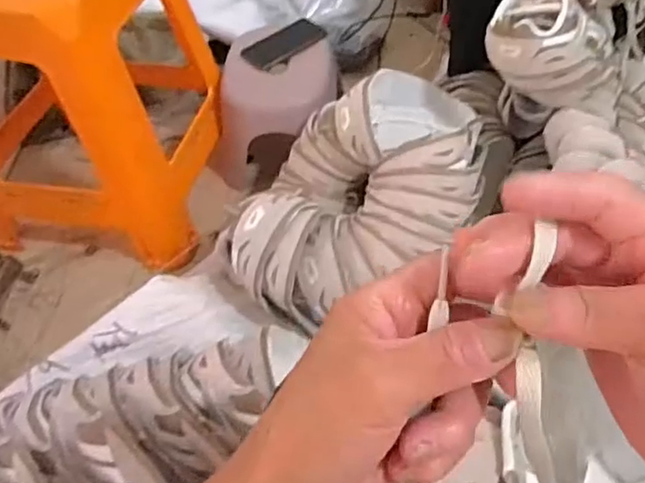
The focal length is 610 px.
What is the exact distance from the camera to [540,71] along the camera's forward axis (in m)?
0.817

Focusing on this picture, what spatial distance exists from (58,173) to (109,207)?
34.8 centimetres

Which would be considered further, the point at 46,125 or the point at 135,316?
the point at 46,125

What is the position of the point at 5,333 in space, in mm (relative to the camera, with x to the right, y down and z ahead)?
(-479, 134, 1025)

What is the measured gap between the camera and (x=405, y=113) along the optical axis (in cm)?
97.6

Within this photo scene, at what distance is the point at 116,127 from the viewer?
89.3 centimetres

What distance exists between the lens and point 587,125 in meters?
0.817

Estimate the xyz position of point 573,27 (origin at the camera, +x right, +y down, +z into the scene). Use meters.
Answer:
(0.352, -0.301, 0.796)

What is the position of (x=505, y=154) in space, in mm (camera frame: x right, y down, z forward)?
(346, -165, 1105)

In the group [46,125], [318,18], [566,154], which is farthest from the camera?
[318,18]

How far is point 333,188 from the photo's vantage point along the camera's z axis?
0.965 m

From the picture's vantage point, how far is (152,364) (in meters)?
0.733

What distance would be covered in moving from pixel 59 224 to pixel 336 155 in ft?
1.771

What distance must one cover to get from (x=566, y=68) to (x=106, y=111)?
25.41 inches

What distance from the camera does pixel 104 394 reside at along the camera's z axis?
705mm

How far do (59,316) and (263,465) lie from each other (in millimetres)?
941

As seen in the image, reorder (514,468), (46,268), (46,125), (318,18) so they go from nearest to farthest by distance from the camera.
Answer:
(514,468) → (46,268) → (46,125) → (318,18)

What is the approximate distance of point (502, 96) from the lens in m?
1.041

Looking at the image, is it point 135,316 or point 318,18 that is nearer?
point 135,316

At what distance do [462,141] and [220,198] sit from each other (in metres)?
0.493

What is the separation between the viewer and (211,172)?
1.173 meters

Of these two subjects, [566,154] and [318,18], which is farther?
[318,18]

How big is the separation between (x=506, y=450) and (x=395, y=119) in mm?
634
